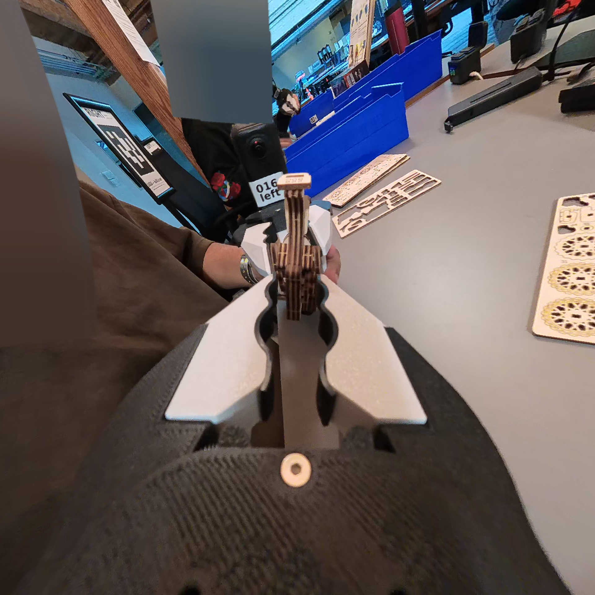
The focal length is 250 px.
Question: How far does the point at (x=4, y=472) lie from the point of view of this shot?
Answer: Looks like 13.9 cm.

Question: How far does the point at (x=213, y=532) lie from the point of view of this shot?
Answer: Looks like 4.2 cm.

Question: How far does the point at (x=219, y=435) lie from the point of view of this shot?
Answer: Looks like 6.4 cm.

